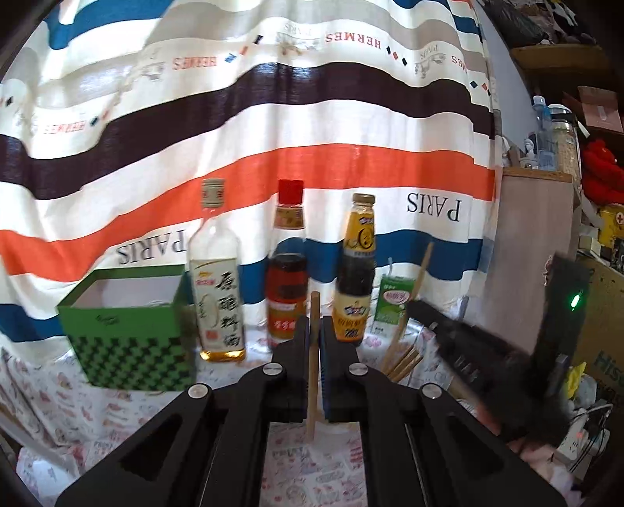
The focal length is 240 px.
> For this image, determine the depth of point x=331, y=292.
14.8 inches
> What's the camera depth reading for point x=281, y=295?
12.6 inches
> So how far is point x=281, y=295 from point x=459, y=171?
12.7 inches
